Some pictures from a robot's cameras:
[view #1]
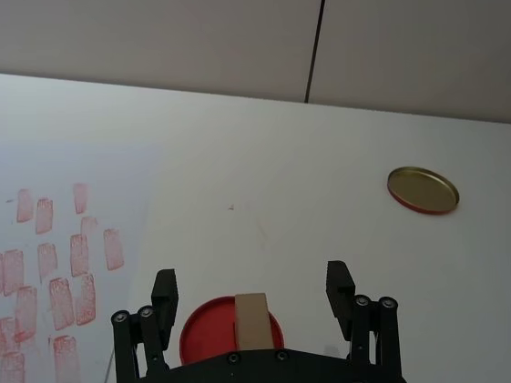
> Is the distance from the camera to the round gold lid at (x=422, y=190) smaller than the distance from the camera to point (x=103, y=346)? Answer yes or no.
no
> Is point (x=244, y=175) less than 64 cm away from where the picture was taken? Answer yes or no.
yes
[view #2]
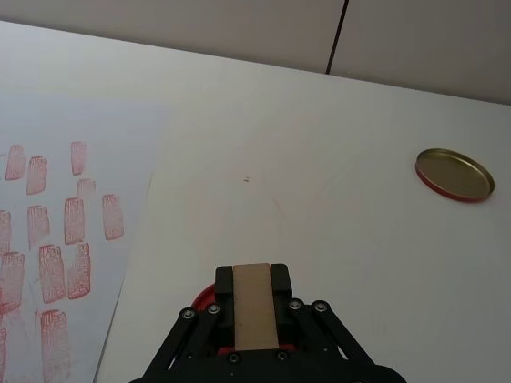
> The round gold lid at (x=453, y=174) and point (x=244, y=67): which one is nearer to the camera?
the round gold lid at (x=453, y=174)
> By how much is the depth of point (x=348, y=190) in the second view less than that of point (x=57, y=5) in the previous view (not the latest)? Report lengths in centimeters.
11.2 cm
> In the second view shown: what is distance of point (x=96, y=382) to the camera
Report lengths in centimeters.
18.1 cm
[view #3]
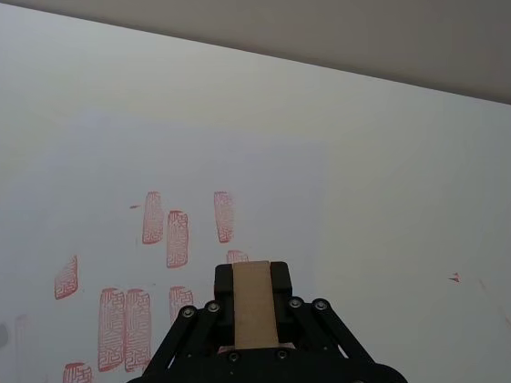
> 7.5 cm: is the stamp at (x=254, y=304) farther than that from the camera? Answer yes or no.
yes
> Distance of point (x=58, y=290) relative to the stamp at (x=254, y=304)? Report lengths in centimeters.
10.6 cm
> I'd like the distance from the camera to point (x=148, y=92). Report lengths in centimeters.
31.2 cm
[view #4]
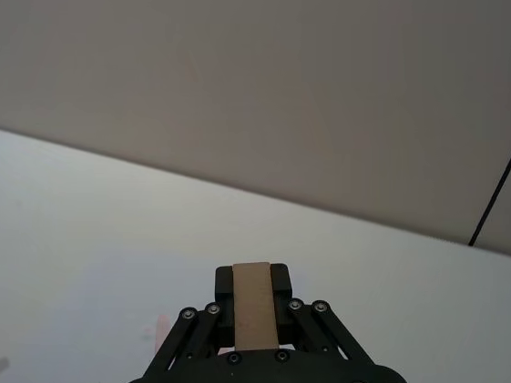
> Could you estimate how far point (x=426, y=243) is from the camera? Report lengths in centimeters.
42.0 cm
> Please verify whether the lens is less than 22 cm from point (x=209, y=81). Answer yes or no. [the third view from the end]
no
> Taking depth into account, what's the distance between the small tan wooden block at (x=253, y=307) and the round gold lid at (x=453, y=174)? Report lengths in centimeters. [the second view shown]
28.1 cm
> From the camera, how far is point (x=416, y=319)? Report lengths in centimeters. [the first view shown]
26.6 cm
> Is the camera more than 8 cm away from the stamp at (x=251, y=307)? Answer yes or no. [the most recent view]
yes
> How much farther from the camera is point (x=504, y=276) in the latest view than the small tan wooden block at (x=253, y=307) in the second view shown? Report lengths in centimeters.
23.6 cm
